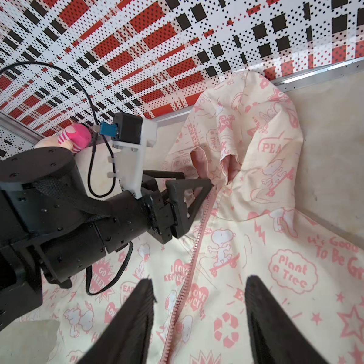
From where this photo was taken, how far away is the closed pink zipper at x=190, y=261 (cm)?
28 centimetres
